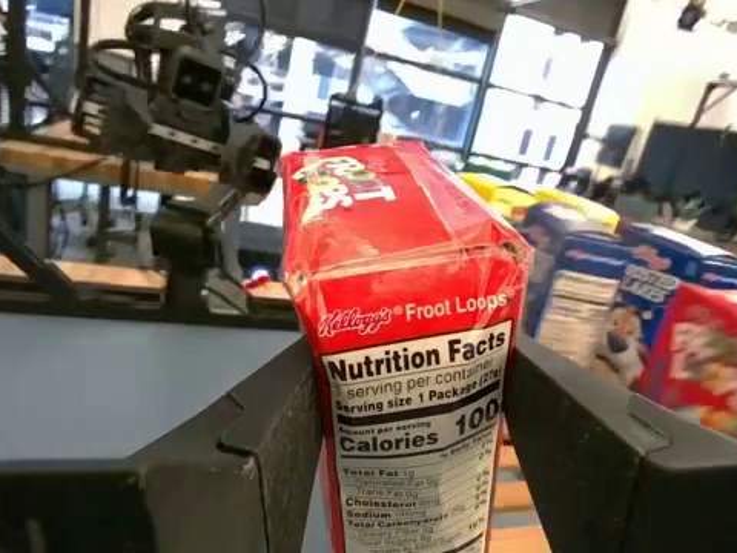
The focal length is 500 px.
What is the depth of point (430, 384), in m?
0.09
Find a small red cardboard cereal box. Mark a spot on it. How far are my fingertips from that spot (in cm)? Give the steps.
Where the fingertips would meet: pixel (424, 358), depth ≈ 10.9 cm
Small red cardboard cereal box: pixel (406, 263), depth ≈ 8.5 cm
Ahead = object depth - fingertip depth = 8.5 - 10.9 = -2.4 cm
Right of the fingertips ≈ -0.5 cm
Down from the fingertips ≈ -2.0 cm
Straight-line distance = sqrt(ahead^2 + right^2 + down^2) = sqrt((-2.4)^2 + (-0.5)^2 + (-2.0)^2) = 3.2 cm
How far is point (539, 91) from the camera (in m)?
4.66
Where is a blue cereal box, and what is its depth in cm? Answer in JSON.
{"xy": [581, 252], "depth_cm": 27.7}
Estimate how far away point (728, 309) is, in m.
0.20
